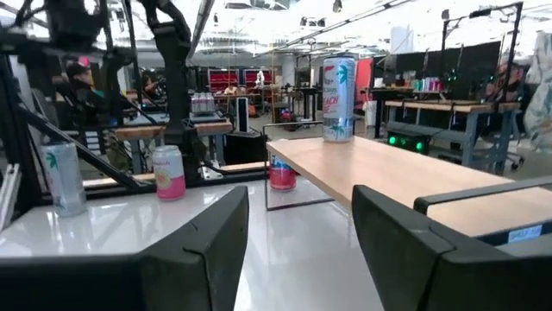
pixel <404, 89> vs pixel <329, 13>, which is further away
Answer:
pixel <329, 13>
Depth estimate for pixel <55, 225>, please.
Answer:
around 55.9 centimeters
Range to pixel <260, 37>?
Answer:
around 445.9 centimeters
